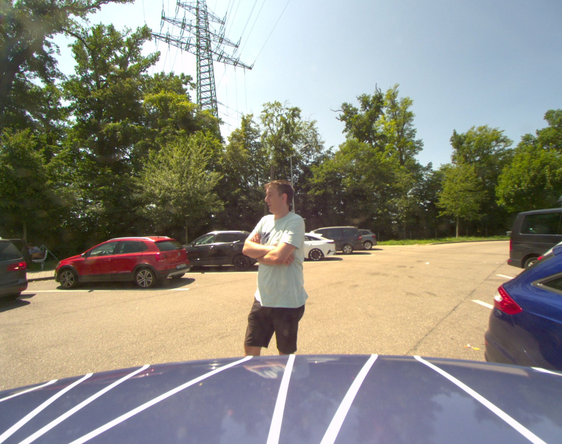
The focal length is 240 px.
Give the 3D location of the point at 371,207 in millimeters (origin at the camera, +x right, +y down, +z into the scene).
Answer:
(10003, -1588, 26085)

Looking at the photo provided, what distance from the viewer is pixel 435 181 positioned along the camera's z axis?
3494cm

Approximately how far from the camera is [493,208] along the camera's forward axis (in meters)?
36.6

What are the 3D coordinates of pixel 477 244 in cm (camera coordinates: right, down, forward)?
(1695, 191, 1989)

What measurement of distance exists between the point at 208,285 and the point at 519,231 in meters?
9.26

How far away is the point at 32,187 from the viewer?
1248cm

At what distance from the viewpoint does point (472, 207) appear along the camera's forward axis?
26646 millimetres

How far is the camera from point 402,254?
1418 cm

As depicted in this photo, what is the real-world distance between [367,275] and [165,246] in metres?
6.70

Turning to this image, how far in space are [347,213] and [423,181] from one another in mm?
17009

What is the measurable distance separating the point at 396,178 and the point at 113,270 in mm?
28507

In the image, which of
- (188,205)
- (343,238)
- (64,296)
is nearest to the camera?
(64,296)

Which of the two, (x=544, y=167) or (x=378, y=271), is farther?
(x=544, y=167)

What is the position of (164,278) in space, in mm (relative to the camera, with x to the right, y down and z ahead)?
(-3263, 1609, 6994)

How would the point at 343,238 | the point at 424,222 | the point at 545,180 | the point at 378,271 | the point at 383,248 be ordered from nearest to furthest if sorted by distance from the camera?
1. the point at 378,271
2. the point at 343,238
3. the point at 383,248
4. the point at 545,180
5. the point at 424,222

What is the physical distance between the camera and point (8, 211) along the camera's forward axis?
12.8 meters

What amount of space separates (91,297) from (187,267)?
8.21 feet

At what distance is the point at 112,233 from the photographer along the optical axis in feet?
80.3

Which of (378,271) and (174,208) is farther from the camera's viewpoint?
(174,208)

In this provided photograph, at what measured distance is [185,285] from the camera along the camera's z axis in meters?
7.97

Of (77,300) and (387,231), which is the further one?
(387,231)

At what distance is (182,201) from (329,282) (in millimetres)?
11779

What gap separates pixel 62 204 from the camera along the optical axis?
13.6m
